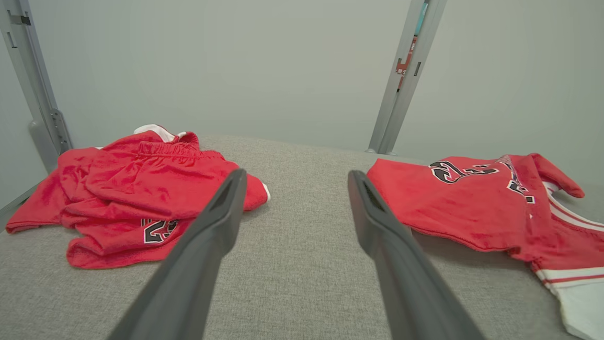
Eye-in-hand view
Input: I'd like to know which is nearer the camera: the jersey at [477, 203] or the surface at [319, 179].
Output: The jersey at [477, 203].
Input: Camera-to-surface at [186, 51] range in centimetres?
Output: 64.2 centimetres.
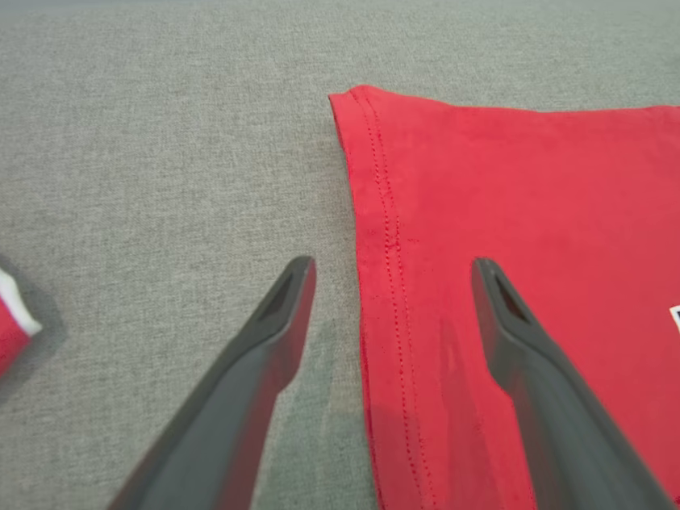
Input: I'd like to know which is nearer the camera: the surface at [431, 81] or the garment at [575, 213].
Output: The garment at [575, 213].
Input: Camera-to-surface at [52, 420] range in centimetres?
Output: 14.4 centimetres.
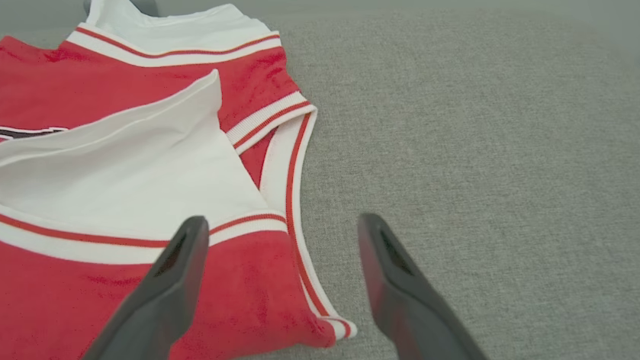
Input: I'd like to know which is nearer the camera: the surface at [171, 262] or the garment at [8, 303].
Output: The surface at [171, 262].
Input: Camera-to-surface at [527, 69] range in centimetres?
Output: 30.9 centimetres.
